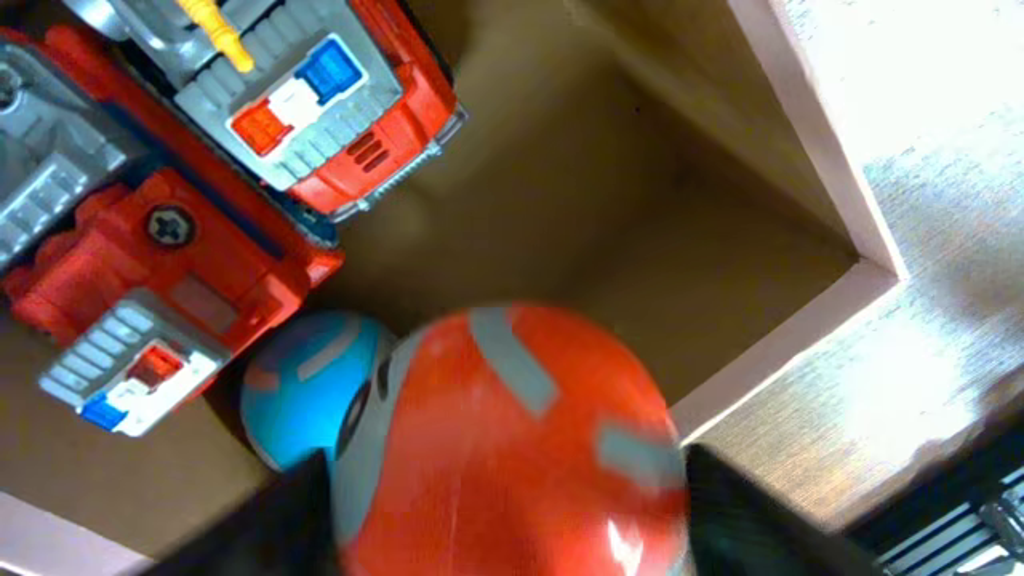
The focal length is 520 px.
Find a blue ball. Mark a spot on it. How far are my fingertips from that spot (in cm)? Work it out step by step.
Where the fingertips would meet: pixel (508, 473), depth ≈ 9.5 cm
Blue ball: pixel (322, 354), depth ≈ 16.3 cm
Forward = object depth − fingertip depth = 16.3 − 9.5 = 6.8 cm
Right of the fingertips ≈ -5.9 cm
Down from the fingertips ≈ -1.3 cm
Total distance = √(forward² + right² + down²) = √(6.8² + (-5.9)² + (-1.3)²) = 9.1 cm
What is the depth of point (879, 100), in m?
0.20
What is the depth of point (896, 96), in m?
0.20
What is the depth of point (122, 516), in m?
0.13
